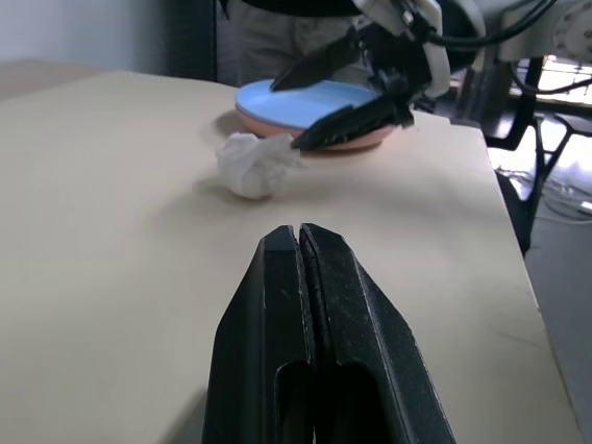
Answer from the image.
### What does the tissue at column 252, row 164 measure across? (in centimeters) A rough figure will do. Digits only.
6

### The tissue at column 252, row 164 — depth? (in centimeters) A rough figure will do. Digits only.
30

